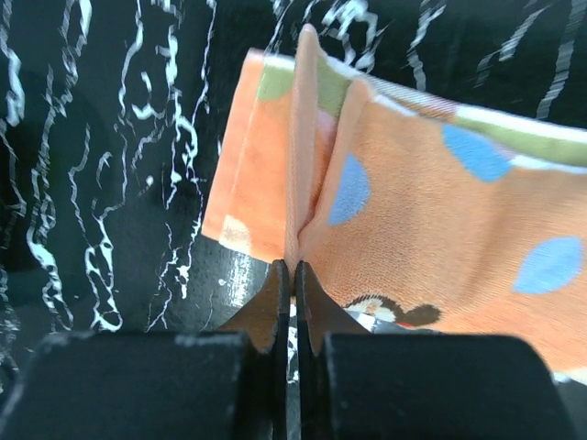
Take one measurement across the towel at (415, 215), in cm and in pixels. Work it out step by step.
Physical span ≈ 13.6 cm
Endpoints: (376, 317), (458, 104)
Apparent span = sqrt((458 - 376)^2 + (317 - 104)^2) = 228 px
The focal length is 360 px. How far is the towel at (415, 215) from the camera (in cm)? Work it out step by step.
Distance = focal length * physical span / apparent span = 360 * 13.6 / 228 = 21.5 cm
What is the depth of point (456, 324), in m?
0.220
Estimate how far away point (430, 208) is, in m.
0.210
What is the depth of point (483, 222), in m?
0.207
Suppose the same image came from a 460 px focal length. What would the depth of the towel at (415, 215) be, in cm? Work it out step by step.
Distance = focal length * physical span / apparent span = 460 * 13.6 / 228 = 27.4 cm
